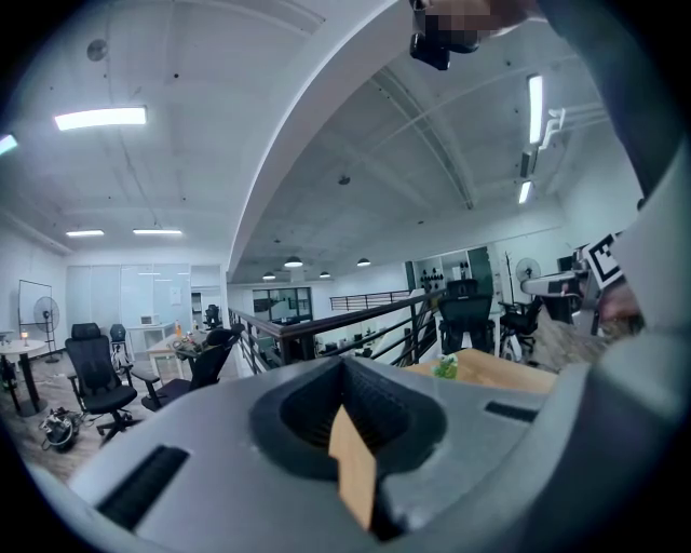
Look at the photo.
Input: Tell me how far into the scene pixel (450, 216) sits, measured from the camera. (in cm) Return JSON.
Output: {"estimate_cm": 482}
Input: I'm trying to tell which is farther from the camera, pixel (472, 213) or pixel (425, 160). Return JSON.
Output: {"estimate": "pixel (472, 213)"}
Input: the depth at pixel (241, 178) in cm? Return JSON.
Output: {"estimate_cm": 254}
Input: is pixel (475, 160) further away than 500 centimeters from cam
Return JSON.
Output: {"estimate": false}
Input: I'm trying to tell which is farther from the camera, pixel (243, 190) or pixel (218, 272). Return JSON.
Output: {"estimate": "pixel (218, 272)"}
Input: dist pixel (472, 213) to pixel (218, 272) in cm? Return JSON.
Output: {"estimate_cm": 838}
